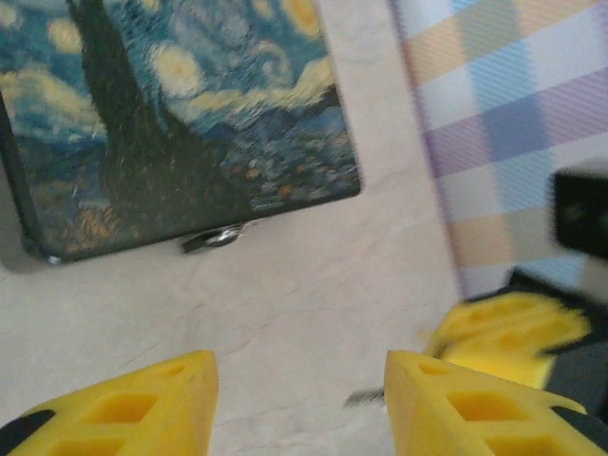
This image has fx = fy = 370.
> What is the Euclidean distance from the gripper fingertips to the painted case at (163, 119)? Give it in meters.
Approx. 0.154 meters
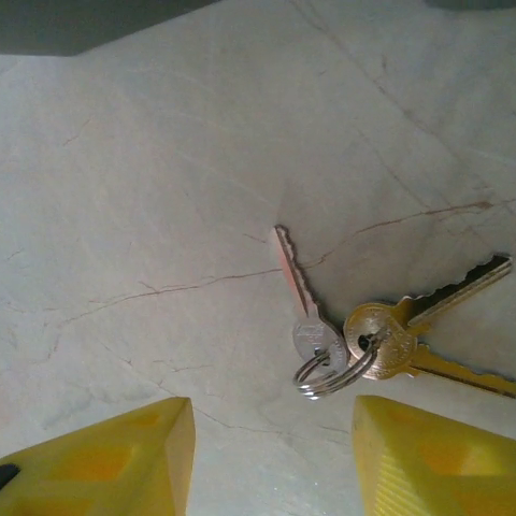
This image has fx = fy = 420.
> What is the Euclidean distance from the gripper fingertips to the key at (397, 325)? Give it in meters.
Approx. 0.035 meters
